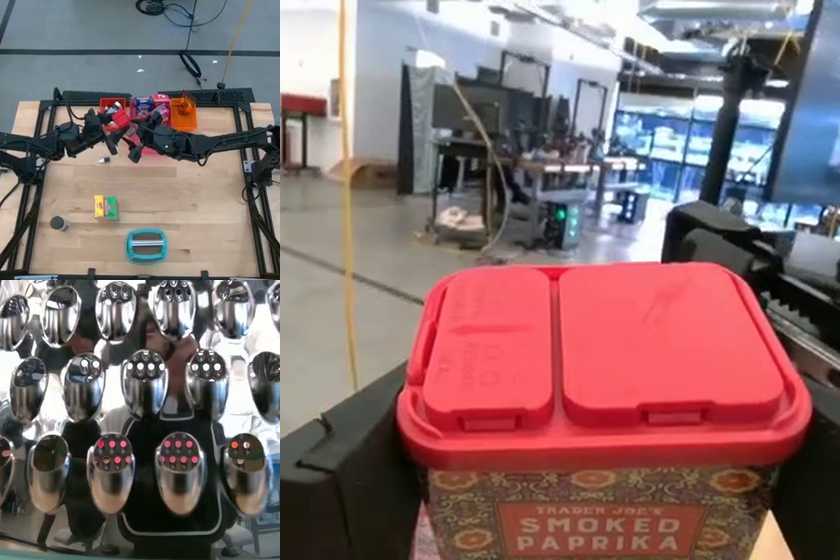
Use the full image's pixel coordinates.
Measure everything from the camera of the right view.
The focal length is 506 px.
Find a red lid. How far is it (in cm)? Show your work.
Pixel: (506, 466)
Edge pixels: (408, 371), (789, 362)
Size in pixels = √((789 − 408)² + (371 − 362)²) = 381 px
True size ≈ 6.3 cm
Distance = focal length × true size ÷ size in pixels = 506 × 6.3 ÷ 381 = 8.4 cm
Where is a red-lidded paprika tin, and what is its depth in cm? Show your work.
Pixel: (598, 366)
Edge pixels: (395, 411), (811, 411)
Size in pixels = 811 − 395 = 416 px
True size ≈ 6.4 cm
Distance = focal length × true size ÷ size in pixels = 506 × 6.4 ÷ 416 = 7.8 cm
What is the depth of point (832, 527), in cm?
7.6
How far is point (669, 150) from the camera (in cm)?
537.4
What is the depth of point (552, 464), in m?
0.076
